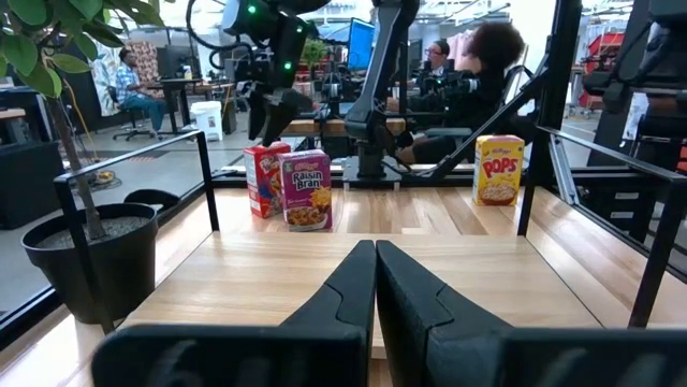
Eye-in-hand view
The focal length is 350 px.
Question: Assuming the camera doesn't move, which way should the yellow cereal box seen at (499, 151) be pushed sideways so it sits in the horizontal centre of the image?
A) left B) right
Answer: A

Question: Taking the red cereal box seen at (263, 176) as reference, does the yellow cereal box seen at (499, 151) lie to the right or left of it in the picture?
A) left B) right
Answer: B

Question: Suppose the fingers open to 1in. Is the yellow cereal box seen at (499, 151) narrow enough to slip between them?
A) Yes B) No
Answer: B

